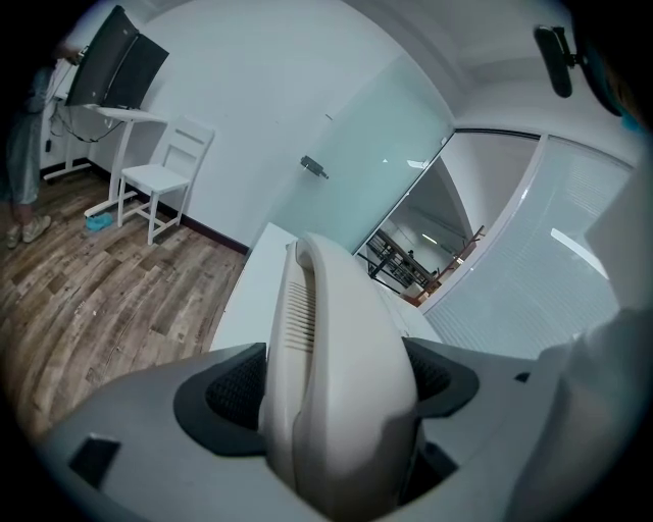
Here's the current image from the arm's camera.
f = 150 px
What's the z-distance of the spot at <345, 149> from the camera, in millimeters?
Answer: 1009
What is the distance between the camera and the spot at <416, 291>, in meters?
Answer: 1.936
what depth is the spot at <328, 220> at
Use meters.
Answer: 1.302
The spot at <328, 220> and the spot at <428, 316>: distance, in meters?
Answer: 1.030
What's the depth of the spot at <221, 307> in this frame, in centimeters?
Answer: 84.7
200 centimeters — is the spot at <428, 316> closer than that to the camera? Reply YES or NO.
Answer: YES
